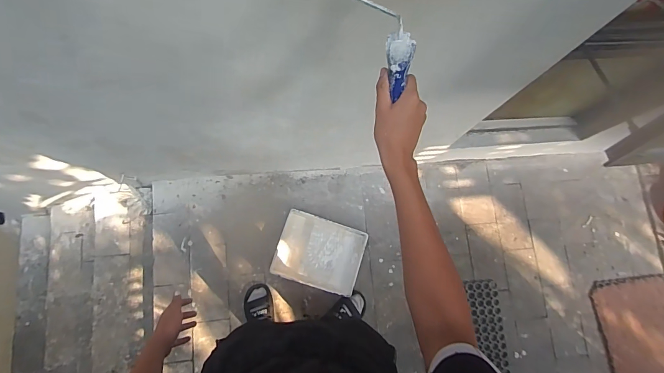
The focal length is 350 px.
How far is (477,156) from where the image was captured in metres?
1.590

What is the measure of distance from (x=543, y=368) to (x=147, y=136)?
1.982 meters

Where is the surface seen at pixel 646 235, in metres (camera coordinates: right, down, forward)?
(1.515, 0.238, 1.705)

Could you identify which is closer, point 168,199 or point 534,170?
point 168,199

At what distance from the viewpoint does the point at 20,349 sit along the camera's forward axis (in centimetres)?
180.6

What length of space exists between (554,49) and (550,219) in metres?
1.127

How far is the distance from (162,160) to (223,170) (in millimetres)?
265

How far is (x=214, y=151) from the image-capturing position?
61.13 inches

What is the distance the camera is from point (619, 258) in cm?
166.0

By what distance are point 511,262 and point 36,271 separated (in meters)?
2.380

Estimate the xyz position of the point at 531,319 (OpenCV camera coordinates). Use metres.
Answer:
(0.880, 0.589, 1.562)

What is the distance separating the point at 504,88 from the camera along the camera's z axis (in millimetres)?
955

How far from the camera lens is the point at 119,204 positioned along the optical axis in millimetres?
1555

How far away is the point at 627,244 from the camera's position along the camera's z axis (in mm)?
1675

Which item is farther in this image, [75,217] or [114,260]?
[75,217]

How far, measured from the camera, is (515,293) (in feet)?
5.174

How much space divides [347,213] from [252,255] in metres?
0.450

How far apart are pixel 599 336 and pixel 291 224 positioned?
1459 mm

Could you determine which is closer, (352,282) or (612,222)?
(352,282)

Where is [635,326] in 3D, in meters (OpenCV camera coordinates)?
(1.348, 0.624, 1.573)

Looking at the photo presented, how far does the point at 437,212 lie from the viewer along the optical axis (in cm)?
163.6
